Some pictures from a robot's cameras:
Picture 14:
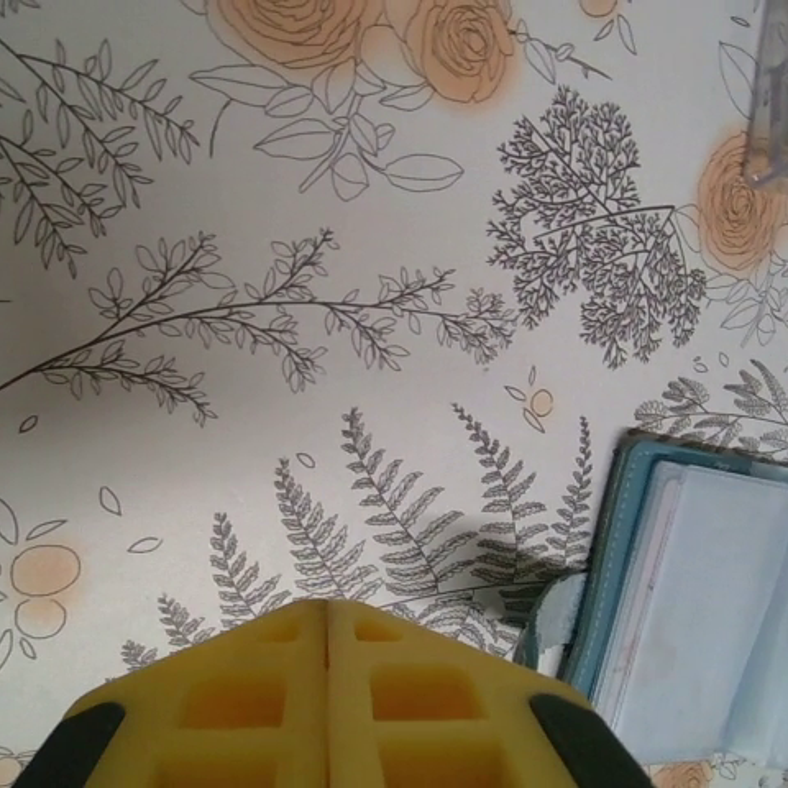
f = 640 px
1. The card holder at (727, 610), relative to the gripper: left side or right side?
right
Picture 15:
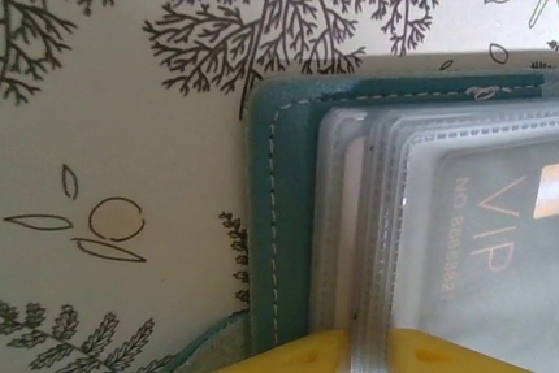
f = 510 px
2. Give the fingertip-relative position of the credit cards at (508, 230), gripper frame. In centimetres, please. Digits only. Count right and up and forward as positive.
[+2.6, +2.1, +0.9]
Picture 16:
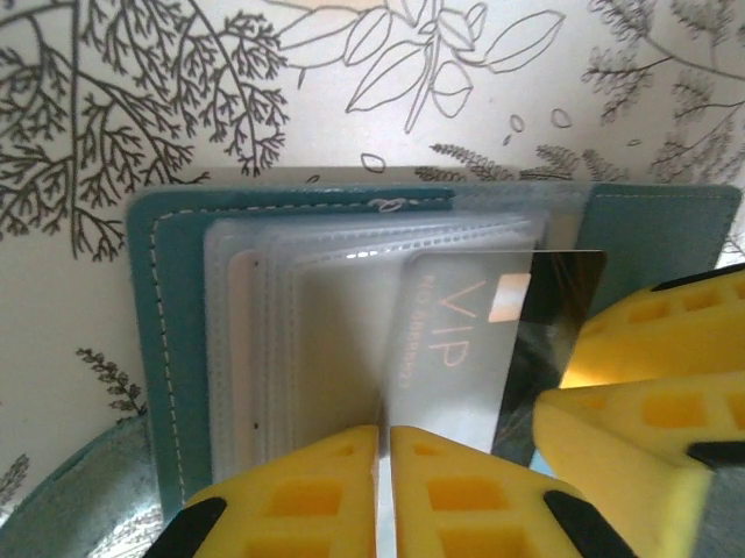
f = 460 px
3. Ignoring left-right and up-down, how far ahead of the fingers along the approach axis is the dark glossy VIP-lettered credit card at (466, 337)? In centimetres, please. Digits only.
1.3
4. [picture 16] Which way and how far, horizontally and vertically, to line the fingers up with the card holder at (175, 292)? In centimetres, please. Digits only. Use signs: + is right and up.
[-3.5, +3.8]
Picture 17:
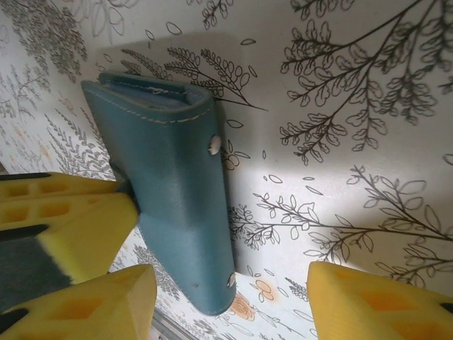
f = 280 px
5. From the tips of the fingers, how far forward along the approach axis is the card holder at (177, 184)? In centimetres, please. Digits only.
1.1
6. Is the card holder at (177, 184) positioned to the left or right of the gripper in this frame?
left
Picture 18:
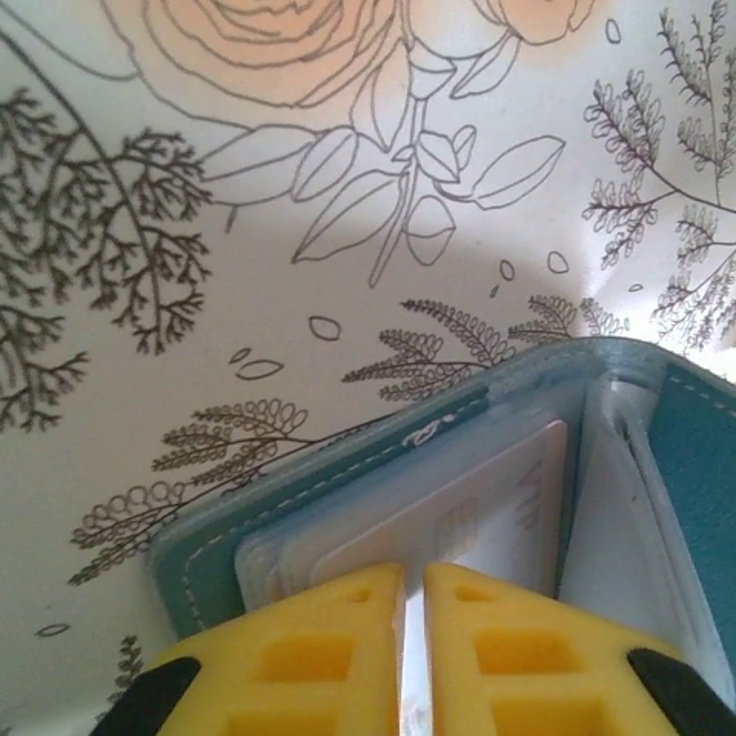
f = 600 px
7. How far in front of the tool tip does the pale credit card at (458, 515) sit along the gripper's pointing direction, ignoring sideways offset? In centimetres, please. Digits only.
0.6
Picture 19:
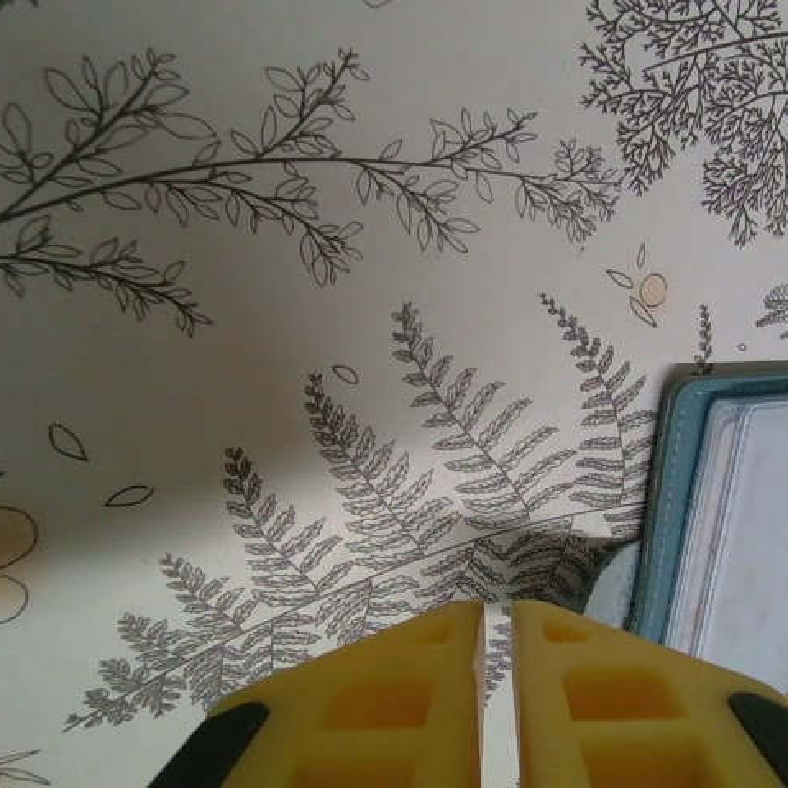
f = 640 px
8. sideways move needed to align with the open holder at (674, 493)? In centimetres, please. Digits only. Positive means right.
+4.3
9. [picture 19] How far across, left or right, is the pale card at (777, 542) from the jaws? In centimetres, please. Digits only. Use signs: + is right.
+7.6
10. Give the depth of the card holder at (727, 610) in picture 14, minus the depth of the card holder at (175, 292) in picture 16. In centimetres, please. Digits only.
13.0
